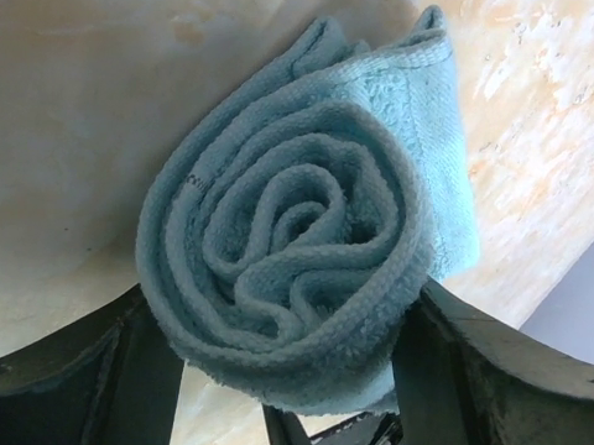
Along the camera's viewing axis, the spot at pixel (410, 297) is 11.1 centimeters out.
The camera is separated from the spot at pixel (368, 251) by 10.9 centimeters.
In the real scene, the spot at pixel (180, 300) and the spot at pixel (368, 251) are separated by 4.0 centimeters, point to point.
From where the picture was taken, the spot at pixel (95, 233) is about 12.1 centimeters away.
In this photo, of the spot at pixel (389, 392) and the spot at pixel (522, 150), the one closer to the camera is the spot at pixel (389, 392).
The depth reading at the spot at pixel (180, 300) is 11.1 centimeters.
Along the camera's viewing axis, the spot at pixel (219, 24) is 10.7 centimeters out.
